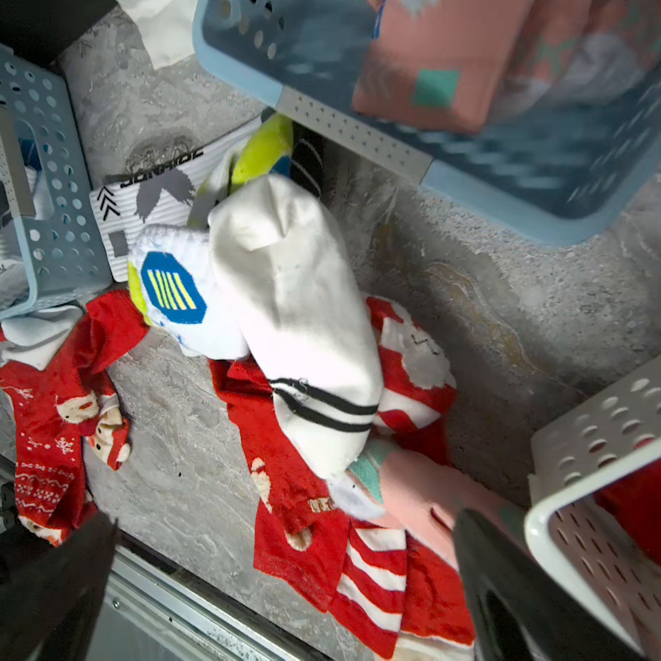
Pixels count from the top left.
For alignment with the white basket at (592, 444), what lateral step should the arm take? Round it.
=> right: 14 centimeters
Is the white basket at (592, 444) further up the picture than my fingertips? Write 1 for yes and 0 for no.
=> 1
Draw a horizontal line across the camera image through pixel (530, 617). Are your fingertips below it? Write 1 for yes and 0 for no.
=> 0
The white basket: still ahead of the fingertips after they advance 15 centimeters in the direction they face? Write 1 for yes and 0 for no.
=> 0
